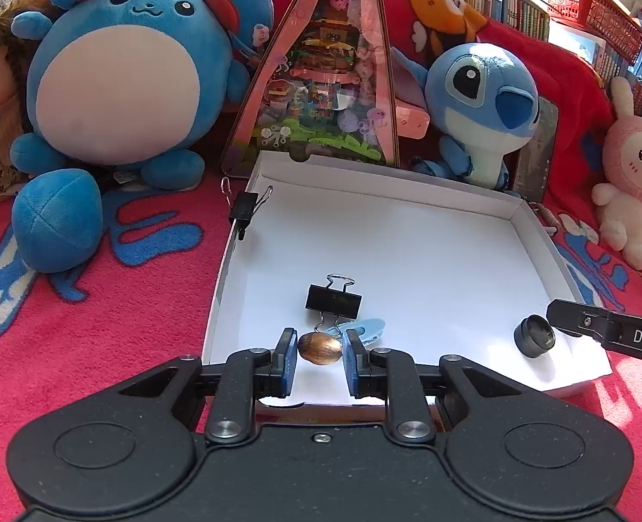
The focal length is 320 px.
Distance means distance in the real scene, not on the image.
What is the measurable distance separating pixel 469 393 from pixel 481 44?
1.102ft

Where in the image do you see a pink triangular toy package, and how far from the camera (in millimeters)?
(324, 86), 262 millimeters

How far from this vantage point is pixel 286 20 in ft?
0.66

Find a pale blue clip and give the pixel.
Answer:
(363, 329)

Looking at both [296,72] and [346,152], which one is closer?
[296,72]

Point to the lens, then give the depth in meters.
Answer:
[535, 336], 0.203 meters

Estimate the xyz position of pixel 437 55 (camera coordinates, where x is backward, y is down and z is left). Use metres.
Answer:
(-0.309, -0.245, -0.140)

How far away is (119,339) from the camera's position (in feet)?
0.54

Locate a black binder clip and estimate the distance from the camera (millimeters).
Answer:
[333,298], 196 millimeters

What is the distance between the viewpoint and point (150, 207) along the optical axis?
0.827 ft

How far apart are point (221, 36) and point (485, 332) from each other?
33.0 cm

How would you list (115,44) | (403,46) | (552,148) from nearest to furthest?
(115,44), (403,46), (552,148)

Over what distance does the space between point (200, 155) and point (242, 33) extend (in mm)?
130

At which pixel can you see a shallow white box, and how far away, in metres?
[410, 245], 0.273 metres

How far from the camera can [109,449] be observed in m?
0.04

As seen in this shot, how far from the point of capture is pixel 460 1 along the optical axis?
0.27 m

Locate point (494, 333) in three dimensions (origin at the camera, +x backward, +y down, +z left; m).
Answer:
(-0.221, 0.057, -0.136)

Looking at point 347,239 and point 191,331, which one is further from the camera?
point 347,239

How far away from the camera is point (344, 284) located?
22.6 centimetres

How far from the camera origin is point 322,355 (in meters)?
0.15

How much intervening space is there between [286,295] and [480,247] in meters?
0.20

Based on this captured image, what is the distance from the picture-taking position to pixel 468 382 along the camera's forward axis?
0.257ft
